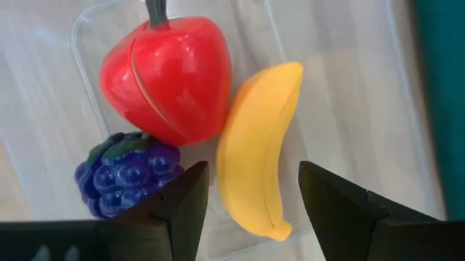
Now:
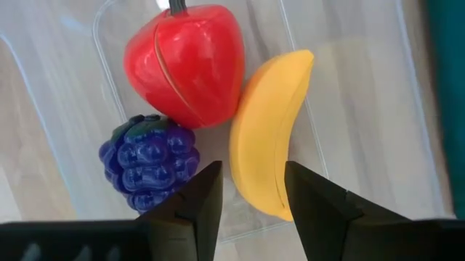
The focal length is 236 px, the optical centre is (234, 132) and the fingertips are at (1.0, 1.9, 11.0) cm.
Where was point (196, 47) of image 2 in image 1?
[178, 62]
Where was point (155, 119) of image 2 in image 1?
[136, 137]
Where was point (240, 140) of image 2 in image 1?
[228, 156]
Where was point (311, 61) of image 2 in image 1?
[300, 73]
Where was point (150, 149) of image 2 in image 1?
[129, 172]
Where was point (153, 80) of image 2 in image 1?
[132, 98]
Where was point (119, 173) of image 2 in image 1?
[96, 198]
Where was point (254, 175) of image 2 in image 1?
[242, 193]
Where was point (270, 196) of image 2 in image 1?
[259, 217]
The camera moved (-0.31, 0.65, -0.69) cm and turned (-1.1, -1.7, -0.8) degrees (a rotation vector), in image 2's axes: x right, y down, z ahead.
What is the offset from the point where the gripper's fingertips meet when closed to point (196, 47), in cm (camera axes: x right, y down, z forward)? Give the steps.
In image 1: (178, 62)
Lens distortion: small
Without the rotation = (178, 62) rotated by (1.1, 1.7, 0.8) degrees = (186, 57)
Parallax in x = 186 - 196 = -10 px
Pixels from centre = 186 - 234 = -48 px
Depth = (focal length · move right - pixels from centre · move ahead) / parallax = (236 · (-0.31) - (-48) · (-0.69)) / (-10) = (-73.16 - 33.12) / (-10) = -106.28 / (-10) = 10.6 cm
Right of the camera = (x - centre x) · depth / focal length = (196 - 234) · 10.6 / 236 = -1.7 cm
Down from the camera = (y - centre y) · depth / focal length = (47 - 132) · 10.6 / 236 = -3.8 cm
From the fingertips = (right, down, depth) - fingertips = (-1.7, -3.8, 10.6) - (1.0, 1.9, 11.0) = (-2.7, -5.7, -0.4) cm
Is that point where the fingertips would close? no
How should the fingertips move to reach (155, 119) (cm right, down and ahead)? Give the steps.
In image 1: (136, 137)
Lens distortion: small
Without the rotation = (136, 137) rotated by (1.1, 1.7, 0.8) degrees = (144, 131)
Parallax in y = 131 - 119 = 12 px
Pixels from centre = 131 - 132 = -1 px
Depth = (focal length · move down - pixels from centre · move ahead) / parallax = (236 · 0.65 - (-1) · (-0.69)) / 12 = (153.4 - 0.69) / 12 = 152.71 / 12 = 12.7 cm
Right of the camera = (x - centre x) · depth / focal length = (155 - 234) · 12.7 / 236 = -4.3 cm
Down from the camera = (y - centre y) · depth / focal length = (119 - 132) · 12.7 / 236 = -0.7 cm
From the fingertips = (right, down, depth) - fingertips = (-4.3, -0.7, 12.7) - (1.0, 1.9, 11.0) = (-5.3, -2.6, 1.7) cm
Is that point where the fingertips would close? no
